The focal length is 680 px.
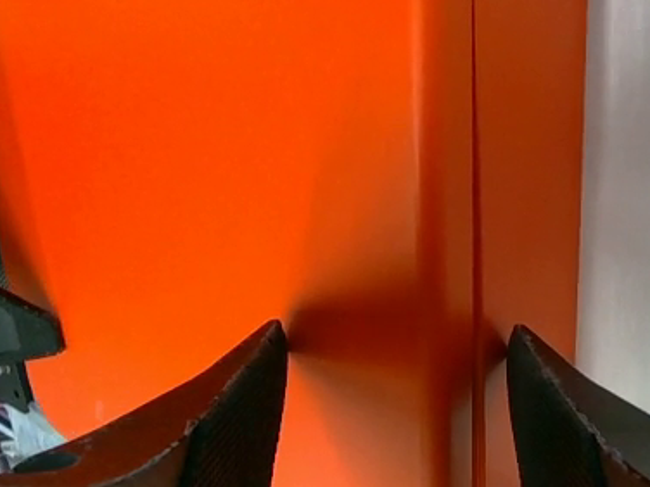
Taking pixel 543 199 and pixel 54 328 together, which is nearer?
pixel 543 199

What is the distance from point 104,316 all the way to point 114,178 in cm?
4.6

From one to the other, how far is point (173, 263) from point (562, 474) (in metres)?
0.114

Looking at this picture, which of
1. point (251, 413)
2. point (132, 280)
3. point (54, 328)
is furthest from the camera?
point (54, 328)

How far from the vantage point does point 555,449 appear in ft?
0.298

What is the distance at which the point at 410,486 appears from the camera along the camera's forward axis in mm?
137

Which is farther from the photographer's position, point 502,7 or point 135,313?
point 135,313

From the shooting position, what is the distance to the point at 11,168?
0.716ft

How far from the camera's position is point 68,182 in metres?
0.197

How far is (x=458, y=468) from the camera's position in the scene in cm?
13.5

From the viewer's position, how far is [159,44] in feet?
0.506

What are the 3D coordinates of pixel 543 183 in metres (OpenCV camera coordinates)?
(0.048, -0.013, 0.144)

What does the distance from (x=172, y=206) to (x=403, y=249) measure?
0.224 ft

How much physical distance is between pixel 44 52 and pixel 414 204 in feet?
0.393

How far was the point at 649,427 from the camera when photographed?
84mm

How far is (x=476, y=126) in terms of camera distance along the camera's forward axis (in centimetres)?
12.1

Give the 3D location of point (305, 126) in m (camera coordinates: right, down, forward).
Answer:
(-0.003, -0.022, 0.131)

